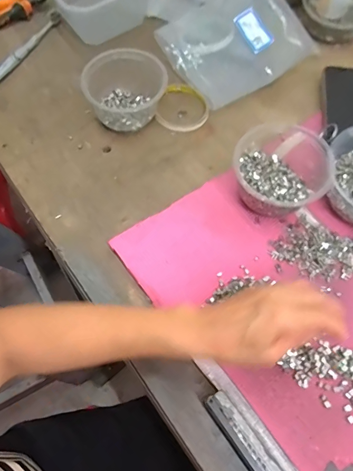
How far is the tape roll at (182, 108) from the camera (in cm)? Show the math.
Edges: (155, 110), (209, 110)
True span ≈ 8.0 cm
Span in the image = 209 - 155 = 54 px
Focal length ≈ 370 px
Distance = focal length * true span / span in the image = 370 * 8.0 / 54 = 54.8 cm
